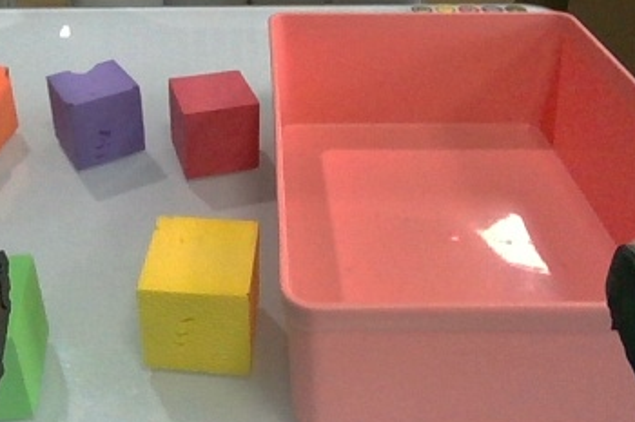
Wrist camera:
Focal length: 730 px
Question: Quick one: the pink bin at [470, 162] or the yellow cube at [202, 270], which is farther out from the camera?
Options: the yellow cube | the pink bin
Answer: the pink bin

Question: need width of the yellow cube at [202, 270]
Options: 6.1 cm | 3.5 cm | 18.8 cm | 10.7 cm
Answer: 6.1 cm

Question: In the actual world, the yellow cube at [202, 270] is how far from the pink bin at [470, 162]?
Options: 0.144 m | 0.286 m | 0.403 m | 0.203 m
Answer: 0.286 m

